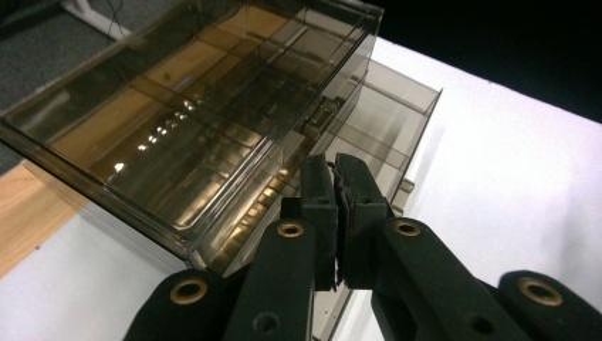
Along the camera's viewing axis, the surface at column 119, row 29 is 1377 mm out.
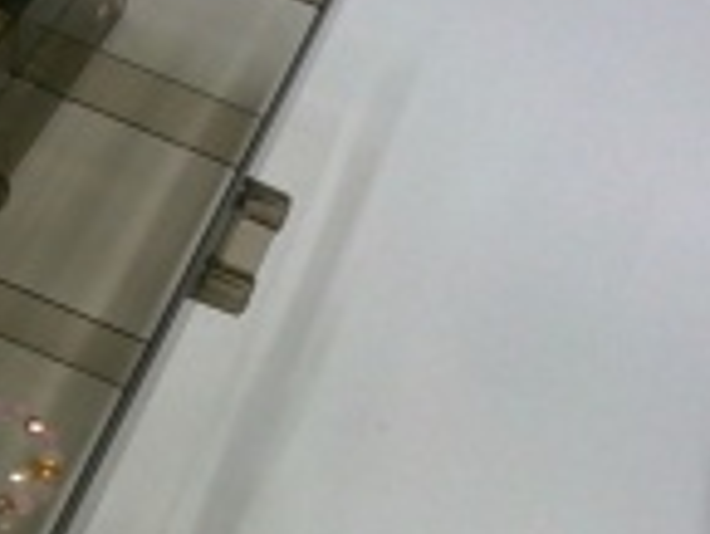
Along the camera's viewing axis, the surface at column 119, row 31 is 326 mm out.
